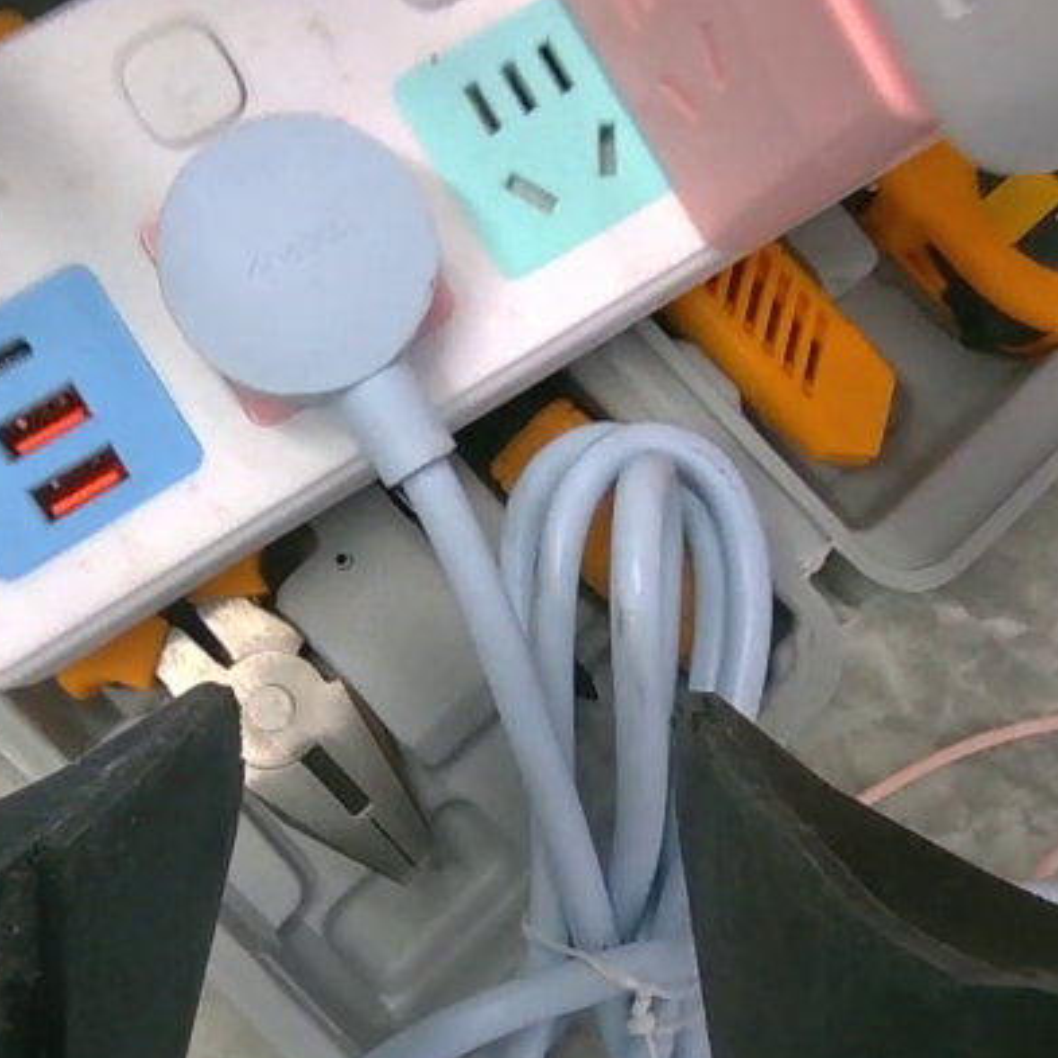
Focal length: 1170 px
Q1. Suppose the round light-blue plug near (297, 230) leans over sideways onto the socket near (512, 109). Which side of the round light-blue plug should be propped, right or left, camera's view? Return JSON.
A1. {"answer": "right"}

Q2. If I drag the round light-blue plug straight toward the socket, which way does it move in the image, left or right? Return JSON.
A2. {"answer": "right"}

